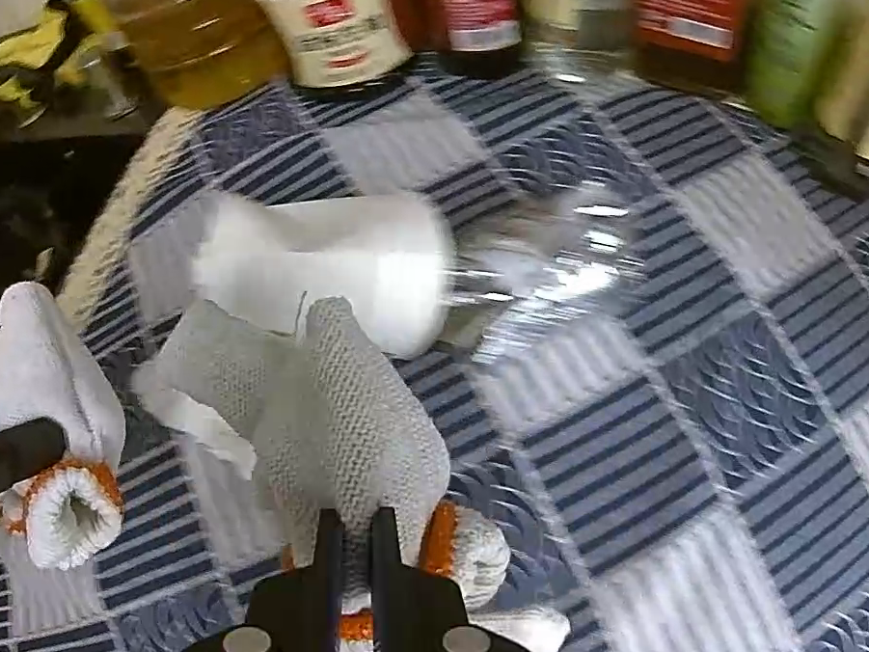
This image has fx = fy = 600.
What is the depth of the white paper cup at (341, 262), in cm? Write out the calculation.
Real span ~ 9.9 cm
Edges: (203, 232), (452, 286)
Apparent span = sqrt((452 - 203)**2 + (286 - 232)**2) = 255 px
Depth = focal length * real span / apparent span = 600 * 9.9 / 255 = 23.3 cm
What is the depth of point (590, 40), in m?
0.281
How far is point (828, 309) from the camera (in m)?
0.228
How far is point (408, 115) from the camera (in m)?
0.341
